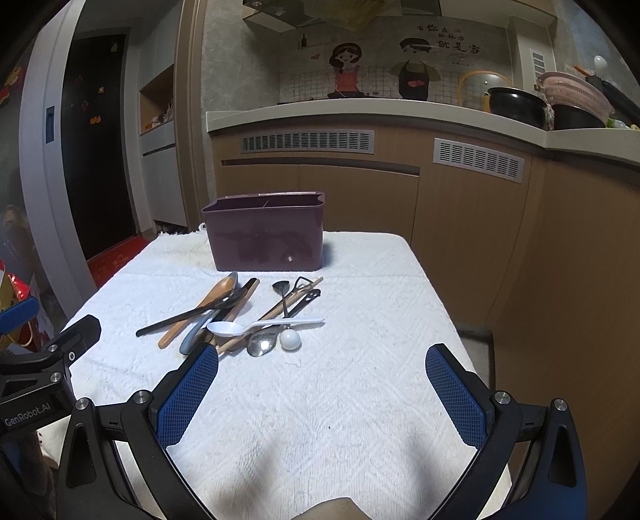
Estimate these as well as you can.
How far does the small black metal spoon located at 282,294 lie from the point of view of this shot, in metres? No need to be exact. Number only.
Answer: 0.32
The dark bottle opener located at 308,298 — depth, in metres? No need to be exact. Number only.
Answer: 0.33
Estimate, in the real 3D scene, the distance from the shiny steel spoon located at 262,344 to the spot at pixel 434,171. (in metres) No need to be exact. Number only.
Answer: 0.69
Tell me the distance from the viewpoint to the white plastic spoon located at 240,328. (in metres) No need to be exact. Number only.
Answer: 0.26
